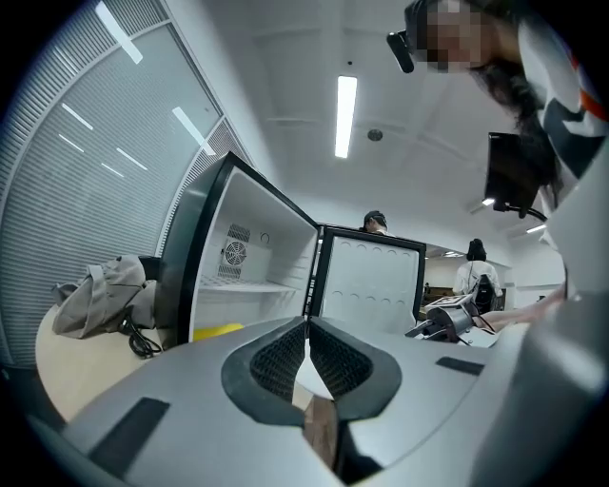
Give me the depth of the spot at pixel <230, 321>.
Its depth is about 44.4 cm.
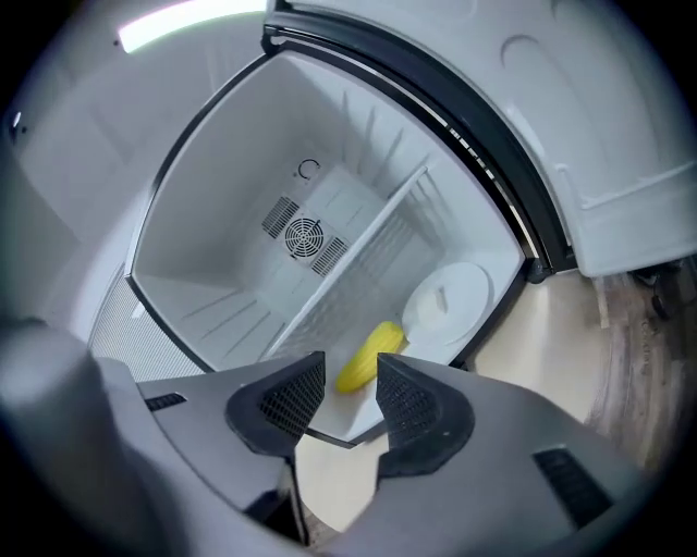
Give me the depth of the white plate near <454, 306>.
Its depth is about 20.4 cm.
